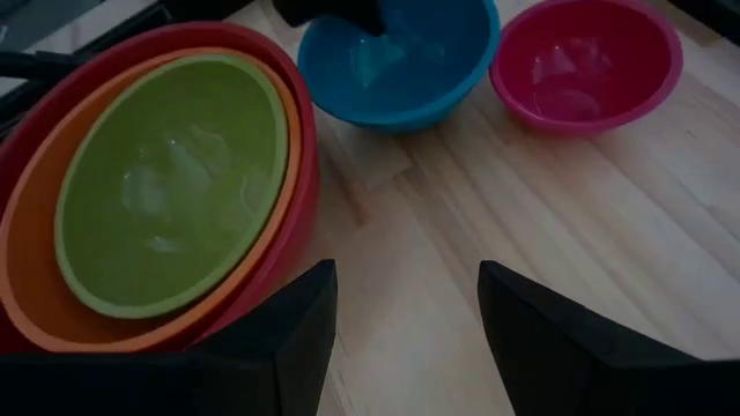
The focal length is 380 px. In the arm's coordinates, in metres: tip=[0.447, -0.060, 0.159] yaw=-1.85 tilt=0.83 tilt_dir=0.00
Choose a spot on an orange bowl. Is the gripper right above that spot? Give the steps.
Orange bowl: pixel (24, 288)
Where the gripper would land: (456, 333)
Error right in the image ≈ -0.254 m
Error up in the image ≈ 0.021 m
Image right, in the arm's axes = (cos(yaw), sin(yaw)) = (cos(-1.85), sin(-1.85)) = (-0.276, -0.961)
Image up, in the arm's axes = (-sin(yaw), cos(yaw)) = (0.961, -0.276)
Move = error right · image right + error up · image up = -0.254 · (-0.276, -0.961) + 0.021 · (0.961, -0.276) = (0.090, 0.238) m
Goal = tip + move = (0.447, -0.060) + (0.090, 0.238) = (0.537, 0.178) m
Length of the move = √(0.090² + 0.238²) = 0.254 m
Lined up (within 0.02 m)? 0.254 ≥ 0.02, so no
